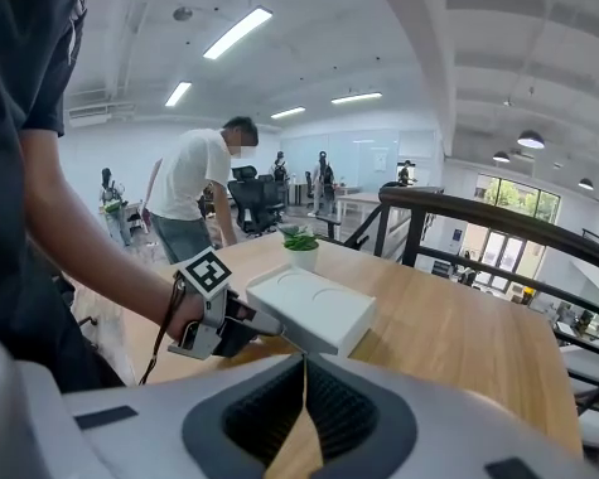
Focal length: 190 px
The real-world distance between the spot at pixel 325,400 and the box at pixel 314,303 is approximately 11.2 inches.
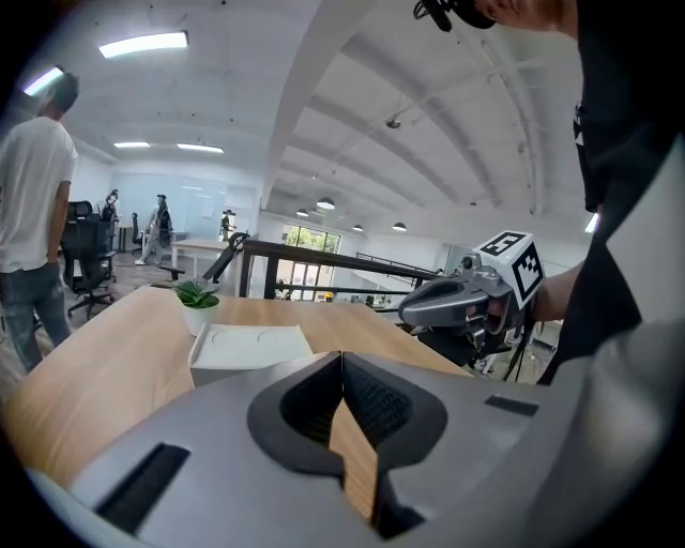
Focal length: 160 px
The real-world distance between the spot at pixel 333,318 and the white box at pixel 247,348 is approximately 18.2 inches.
